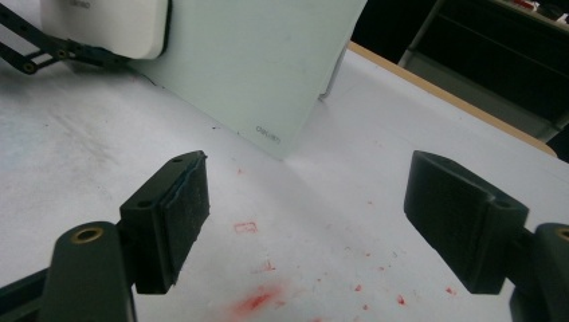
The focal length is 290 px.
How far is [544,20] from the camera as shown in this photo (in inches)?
51.30

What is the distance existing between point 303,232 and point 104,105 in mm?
176

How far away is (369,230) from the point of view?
0.676ft

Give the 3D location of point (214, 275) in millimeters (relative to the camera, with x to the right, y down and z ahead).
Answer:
(-37, 61, 154)

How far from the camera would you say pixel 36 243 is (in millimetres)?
142

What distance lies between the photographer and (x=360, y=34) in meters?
1.658

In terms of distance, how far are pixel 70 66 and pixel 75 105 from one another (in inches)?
2.08

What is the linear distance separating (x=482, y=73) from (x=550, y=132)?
51.7 centimetres

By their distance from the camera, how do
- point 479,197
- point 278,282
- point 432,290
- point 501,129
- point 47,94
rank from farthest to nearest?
point 501,129 → point 47,94 → point 432,290 → point 278,282 → point 479,197

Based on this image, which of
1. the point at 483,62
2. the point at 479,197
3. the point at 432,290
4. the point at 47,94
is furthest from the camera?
the point at 483,62

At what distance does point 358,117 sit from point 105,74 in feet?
0.792

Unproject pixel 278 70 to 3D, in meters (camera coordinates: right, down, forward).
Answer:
(-0.003, -0.064, 0.203)

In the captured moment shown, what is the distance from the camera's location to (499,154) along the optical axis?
34.0 centimetres

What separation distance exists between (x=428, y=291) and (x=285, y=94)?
16.1cm

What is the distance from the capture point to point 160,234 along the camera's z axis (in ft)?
0.225

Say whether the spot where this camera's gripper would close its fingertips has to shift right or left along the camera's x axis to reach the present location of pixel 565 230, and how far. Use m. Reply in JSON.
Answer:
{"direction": "right", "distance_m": 0.055}

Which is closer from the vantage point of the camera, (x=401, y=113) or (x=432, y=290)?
(x=432, y=290)

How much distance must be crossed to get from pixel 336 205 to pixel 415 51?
1594 millimetres

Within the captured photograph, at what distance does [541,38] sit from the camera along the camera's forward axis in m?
1.348

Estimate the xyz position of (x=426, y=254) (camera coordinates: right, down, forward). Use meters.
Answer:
(0.101, 0.066, 0.205)

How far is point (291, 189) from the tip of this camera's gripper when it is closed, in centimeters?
10.0

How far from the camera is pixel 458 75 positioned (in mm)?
1532

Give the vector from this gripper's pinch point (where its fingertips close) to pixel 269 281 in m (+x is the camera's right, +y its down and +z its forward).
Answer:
(-0.017, 0.058, 0.048)

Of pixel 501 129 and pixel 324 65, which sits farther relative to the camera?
pixel 501 129

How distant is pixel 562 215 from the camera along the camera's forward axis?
29.1 cm

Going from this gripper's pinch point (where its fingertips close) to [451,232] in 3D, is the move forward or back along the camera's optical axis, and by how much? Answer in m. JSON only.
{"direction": "back", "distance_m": 0.030}
